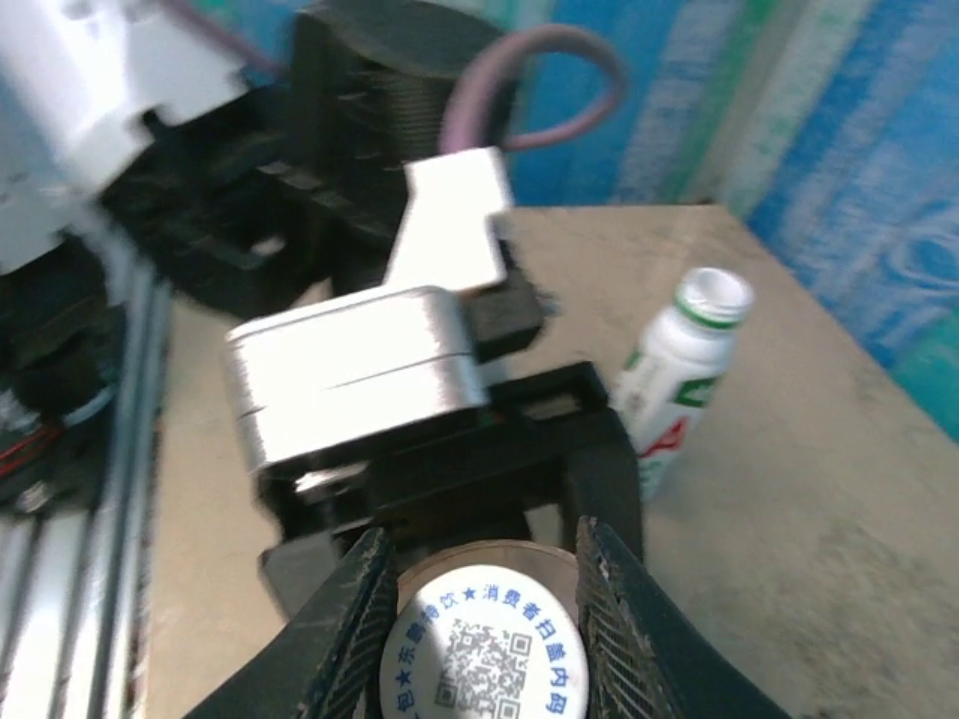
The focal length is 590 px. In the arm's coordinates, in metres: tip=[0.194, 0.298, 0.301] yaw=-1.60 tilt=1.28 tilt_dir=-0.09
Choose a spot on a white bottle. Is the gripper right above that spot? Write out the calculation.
White bottle: pixel (681, 358)
Where the gripper would land: below the picture
Error right in the picture ≈ 0.140 m
Error up in the picture ≈ 0.202 m
Picture right, in the arm's axes = (cos(yaw), sin(yaw)) = (cos(-1.60), sin(-1.60)) = (-0.029, -1.000)
Picture up, in the arm's axes = (-sin(yaw), cos(yaw)) = (1.000, -0.029)
Move = error right * picture right + error up * picture up = 0.140 * (-0.029, -1.000) + 0.202 * (1.000, -0.029) = (0.198, -0.146) m
Goal = tip + move = (0.194, 0.298) + (0.198, -0.146) = (0.392, 0.152) m
Length of the move = sqrt(0.198^2 + (-0.146)^2) = 0.246 m
Lined up (within 0.02 m)? 0.246 >= 0.02, so no
